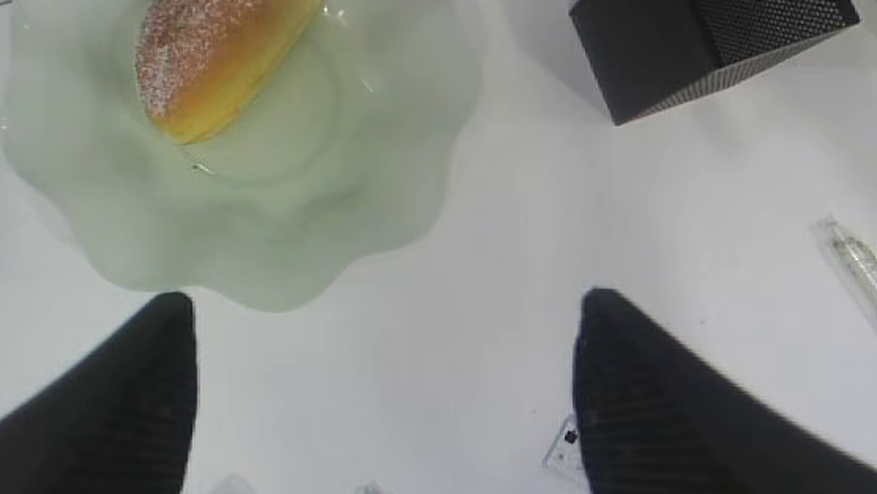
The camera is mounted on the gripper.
distance gripper fingertips→the plate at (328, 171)? [mm]
290 millimeters
left/right distance from the fingertips to the sugar-dusted golden bread roll
[mm]
Left: 69 millimeters
